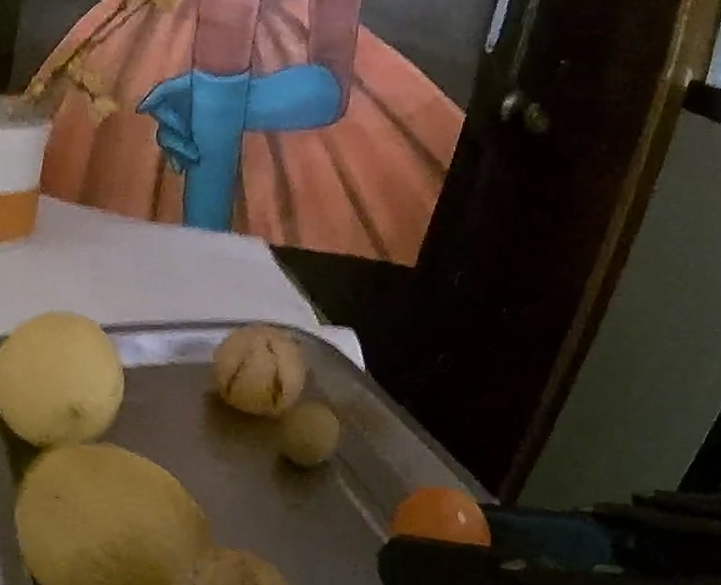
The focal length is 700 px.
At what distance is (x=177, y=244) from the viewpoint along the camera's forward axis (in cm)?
56.1

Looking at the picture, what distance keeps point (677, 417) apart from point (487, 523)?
2.063ft

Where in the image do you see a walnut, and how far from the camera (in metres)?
(258, 367), 0.323 metres

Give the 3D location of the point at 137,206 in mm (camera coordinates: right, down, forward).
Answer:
(-274, -115, 844)

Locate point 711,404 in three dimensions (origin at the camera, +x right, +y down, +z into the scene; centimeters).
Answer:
(39.8, 10.2, 70.7)

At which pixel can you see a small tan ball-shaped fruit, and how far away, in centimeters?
[310, 433], 30.2 centimeters

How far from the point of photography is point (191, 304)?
454 mm

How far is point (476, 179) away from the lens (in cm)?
101.6

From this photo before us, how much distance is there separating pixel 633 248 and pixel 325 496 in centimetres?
67.7

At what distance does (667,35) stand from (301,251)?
585 millimetres

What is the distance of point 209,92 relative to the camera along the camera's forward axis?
82.2 cm

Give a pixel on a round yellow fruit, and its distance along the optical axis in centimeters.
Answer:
[57,380], 25.0 centimeters

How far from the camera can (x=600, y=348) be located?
2.862ft

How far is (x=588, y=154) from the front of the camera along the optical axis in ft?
2.998

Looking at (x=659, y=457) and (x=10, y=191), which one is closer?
(x=10, y=191)

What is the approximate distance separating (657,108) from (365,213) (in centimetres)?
42.8

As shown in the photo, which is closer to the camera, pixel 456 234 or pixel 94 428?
pixel 94 428

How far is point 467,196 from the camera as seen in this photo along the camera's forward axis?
1.022m

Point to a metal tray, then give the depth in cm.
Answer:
[253,484], 28.4 cm

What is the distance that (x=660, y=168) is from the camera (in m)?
0.810

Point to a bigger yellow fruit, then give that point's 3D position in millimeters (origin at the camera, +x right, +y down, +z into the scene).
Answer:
(112, 530), at (-69, 66, 178)

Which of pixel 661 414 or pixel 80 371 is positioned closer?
pixel 80 371
